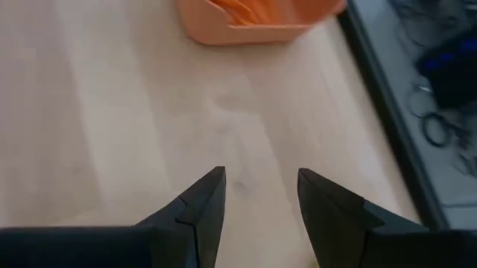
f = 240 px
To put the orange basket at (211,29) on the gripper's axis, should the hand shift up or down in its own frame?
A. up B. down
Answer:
A.
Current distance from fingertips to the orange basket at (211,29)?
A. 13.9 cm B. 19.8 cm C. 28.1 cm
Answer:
A.
